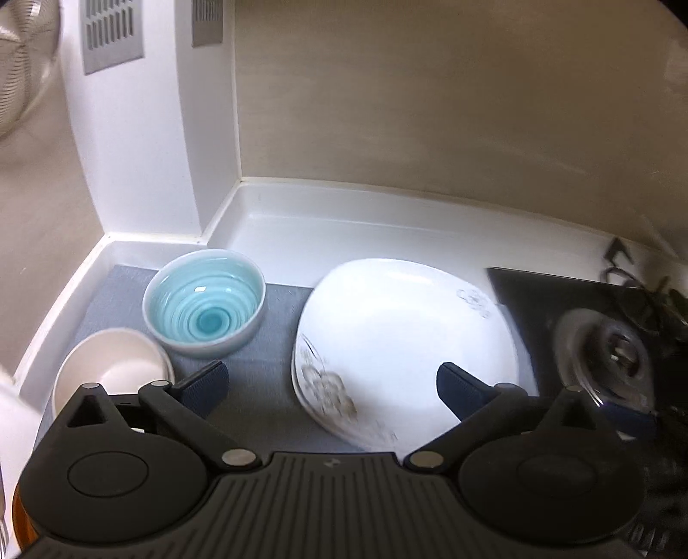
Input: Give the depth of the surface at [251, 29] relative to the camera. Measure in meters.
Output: around 0.28 m
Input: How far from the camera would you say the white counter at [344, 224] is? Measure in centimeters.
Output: around 45 cm
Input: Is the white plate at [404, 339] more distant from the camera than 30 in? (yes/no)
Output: no
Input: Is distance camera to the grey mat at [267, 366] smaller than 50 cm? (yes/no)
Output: yes
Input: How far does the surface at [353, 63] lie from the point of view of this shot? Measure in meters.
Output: around 0.31 m
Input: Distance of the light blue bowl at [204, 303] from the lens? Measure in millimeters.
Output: around 315 mm
